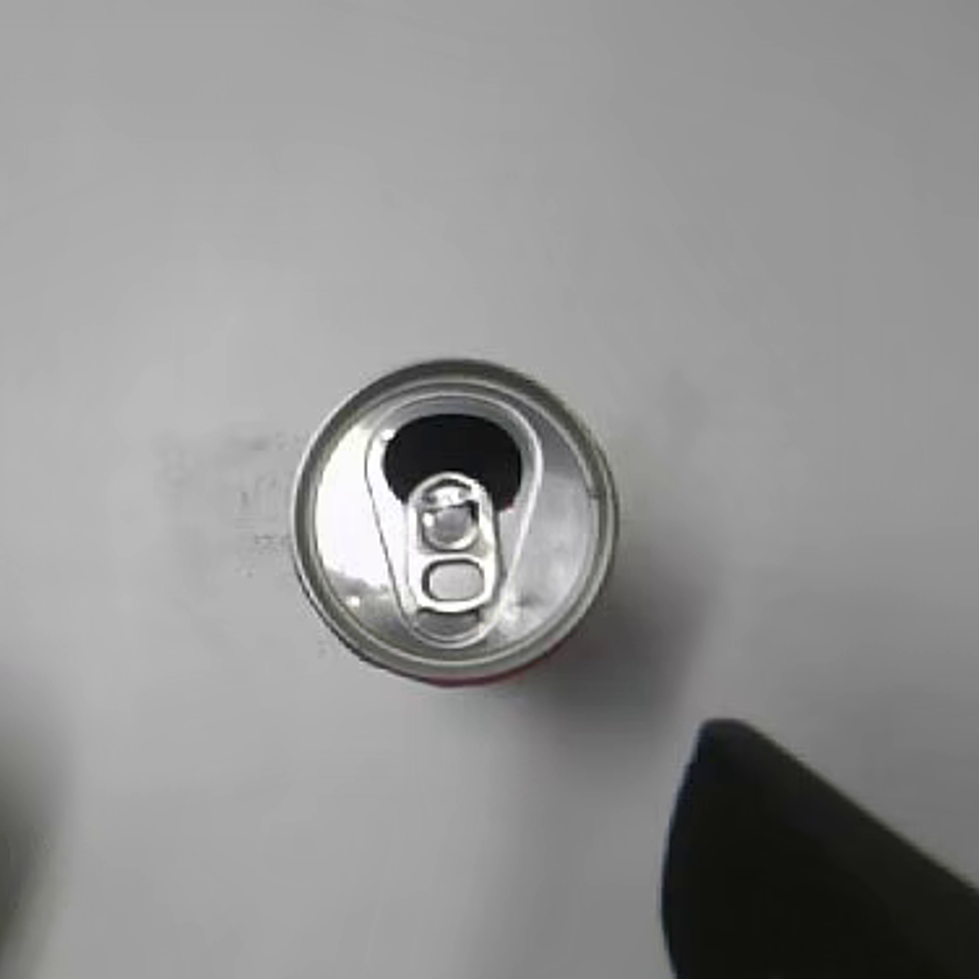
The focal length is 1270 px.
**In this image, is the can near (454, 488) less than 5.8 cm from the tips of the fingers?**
No

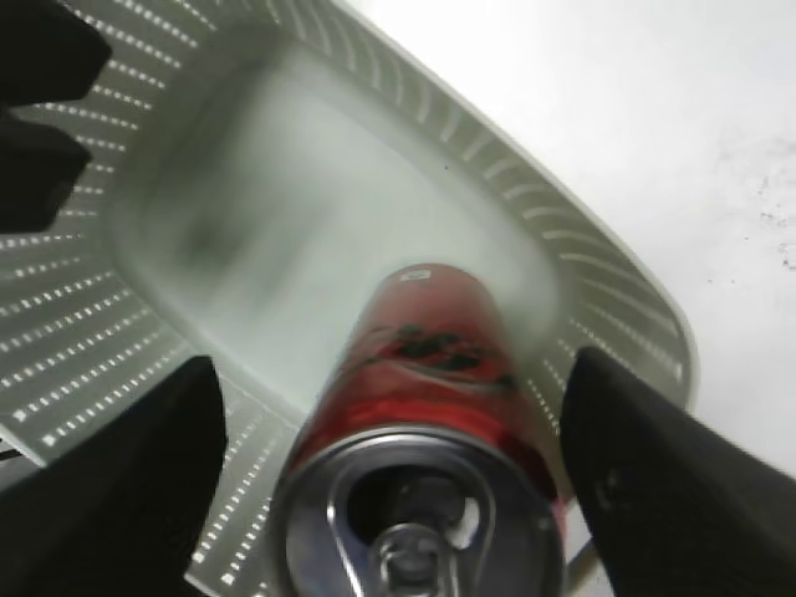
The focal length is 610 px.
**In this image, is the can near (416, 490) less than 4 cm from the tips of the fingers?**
Yes

